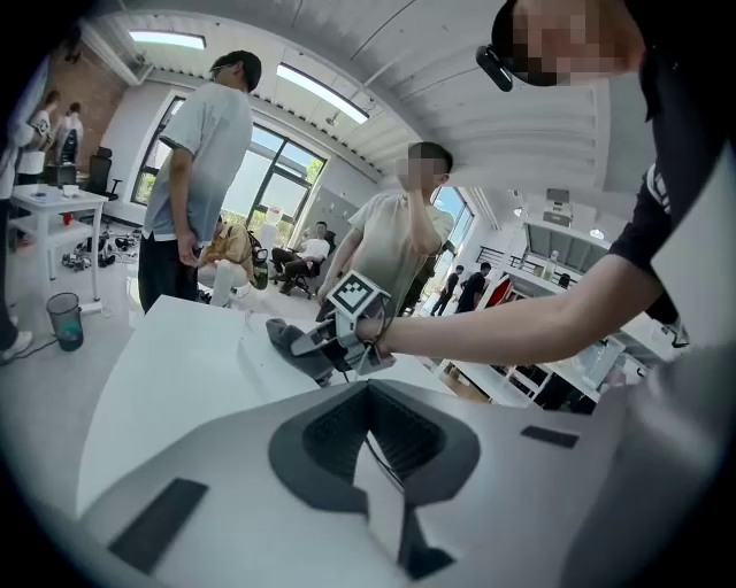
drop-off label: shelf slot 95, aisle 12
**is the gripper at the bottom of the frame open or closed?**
I can't tell for sure, since only a dark V-shaped part shows at the bottom edge.

**For this image, determine the depth of the surface at (470, 153).**
It's roughly 169 centimetres from the lens.

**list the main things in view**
people, white table, trash bin, office chairs, windows, ceiling lights

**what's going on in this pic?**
Someone reaches over a white table with a marker-tagged device at their hand, while other people stand and sit around a bright workshop-like room.

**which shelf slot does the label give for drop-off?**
slot 95

**Tell me how far into the scene the surface at (291, 310) sits, measured from the camera.**
216 centimetres.

**From where this photo was taken, how far away is the point at (288, 338)?**
Somewhere near 30 centimetres.

